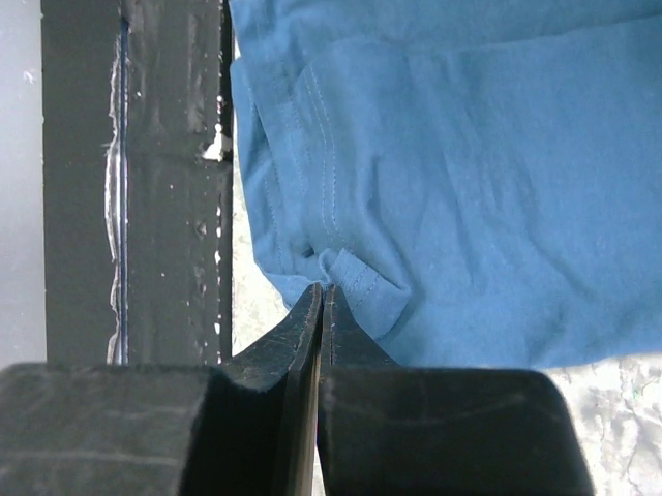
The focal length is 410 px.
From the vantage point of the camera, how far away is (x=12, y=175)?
0.250 m

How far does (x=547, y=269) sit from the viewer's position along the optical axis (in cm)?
17.2

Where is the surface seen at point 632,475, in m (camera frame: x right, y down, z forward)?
(0.126, 0.099, 0.173)

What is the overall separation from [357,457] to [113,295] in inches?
9.41

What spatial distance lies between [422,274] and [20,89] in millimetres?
267

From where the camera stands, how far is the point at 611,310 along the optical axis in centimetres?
16.5

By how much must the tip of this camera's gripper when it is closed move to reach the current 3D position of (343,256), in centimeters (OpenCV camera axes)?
(0.7, -1.4, 2.2)

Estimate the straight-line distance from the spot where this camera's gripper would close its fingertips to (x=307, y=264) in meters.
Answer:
0.036

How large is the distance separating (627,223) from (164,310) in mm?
229

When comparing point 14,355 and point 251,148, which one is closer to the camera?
point 251,148

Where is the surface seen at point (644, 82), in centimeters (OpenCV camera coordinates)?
(12.5, -6.7, 16.4)

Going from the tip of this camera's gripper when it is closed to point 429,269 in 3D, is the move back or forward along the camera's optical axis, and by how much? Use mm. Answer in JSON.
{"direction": "forward", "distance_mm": 31}

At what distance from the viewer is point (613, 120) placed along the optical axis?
166 millimetres

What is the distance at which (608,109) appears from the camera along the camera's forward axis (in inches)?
6.53

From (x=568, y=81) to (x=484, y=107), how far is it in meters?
0.035

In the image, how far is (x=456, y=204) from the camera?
18.0cm

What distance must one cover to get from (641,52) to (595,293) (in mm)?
101

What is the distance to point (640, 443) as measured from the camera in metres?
0.172

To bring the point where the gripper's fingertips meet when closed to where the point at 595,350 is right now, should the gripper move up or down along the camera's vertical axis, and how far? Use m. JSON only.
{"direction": "down", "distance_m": 0.025}

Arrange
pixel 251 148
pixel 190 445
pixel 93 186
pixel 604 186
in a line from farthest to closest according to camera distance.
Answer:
pixel 93 186 > pixel 251 148 > pixel 604 186 > pixel 190 445

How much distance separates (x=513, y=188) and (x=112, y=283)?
21.9 centimetres

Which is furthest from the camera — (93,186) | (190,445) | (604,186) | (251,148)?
(93,186)

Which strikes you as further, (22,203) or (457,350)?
(22,203)

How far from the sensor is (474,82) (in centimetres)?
17.7

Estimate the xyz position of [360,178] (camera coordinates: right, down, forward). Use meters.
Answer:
(0.009, -0.029, 0.174)

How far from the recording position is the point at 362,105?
0.178 m

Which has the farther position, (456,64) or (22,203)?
(22,203)
